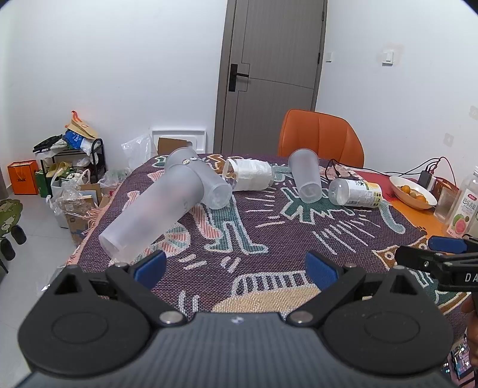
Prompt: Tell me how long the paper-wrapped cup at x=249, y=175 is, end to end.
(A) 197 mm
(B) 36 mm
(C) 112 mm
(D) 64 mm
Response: C

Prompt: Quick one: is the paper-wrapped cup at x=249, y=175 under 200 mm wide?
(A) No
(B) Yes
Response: B

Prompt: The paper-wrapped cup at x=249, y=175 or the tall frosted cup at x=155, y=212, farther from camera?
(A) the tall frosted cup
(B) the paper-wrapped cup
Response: B

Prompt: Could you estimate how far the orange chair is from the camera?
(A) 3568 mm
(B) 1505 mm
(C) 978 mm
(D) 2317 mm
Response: C

